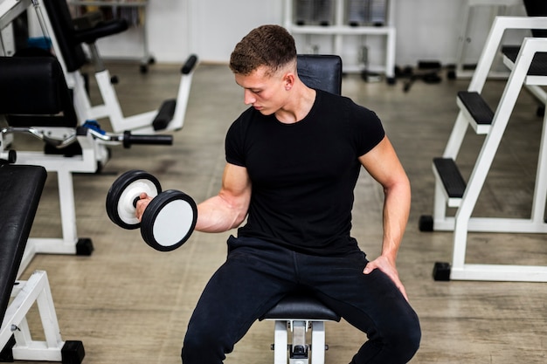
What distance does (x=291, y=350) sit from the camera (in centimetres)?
181

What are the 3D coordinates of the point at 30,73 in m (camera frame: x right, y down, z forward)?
(-0.75, -0.33, 2.31)

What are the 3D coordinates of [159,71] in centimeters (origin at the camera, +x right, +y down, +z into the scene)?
(-84, -81, 548)

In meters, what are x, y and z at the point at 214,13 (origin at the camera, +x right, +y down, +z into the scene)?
(-0.44, -1.26, 5.59)

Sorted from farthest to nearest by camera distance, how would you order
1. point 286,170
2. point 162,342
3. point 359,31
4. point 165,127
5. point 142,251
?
point 359,31
point 165,127
point 142,251
point 162,342
point 286,170

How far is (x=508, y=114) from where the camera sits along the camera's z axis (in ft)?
8.09

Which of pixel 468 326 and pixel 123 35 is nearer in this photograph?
pixel 468 326

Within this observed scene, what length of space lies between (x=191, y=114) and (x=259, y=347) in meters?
2.43

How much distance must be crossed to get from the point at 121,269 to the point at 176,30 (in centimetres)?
325

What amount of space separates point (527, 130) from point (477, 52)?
4.78ft

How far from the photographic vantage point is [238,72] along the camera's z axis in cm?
170

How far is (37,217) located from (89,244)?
0.44 metres

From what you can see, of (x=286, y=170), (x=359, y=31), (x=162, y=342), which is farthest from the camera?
(x=359, y=31)

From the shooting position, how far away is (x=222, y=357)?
168 centimetres

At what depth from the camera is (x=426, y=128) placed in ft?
13.9

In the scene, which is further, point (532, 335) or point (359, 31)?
point (359, 31)

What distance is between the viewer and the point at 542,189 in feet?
9.33

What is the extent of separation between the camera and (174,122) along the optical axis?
3.69 meters

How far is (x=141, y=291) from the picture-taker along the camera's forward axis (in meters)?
2.60

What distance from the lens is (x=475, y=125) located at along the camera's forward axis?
2.53m

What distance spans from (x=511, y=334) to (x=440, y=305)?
0.26 meters

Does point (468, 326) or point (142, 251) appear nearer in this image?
point (468, 326)

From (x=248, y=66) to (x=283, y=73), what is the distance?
0.30ft
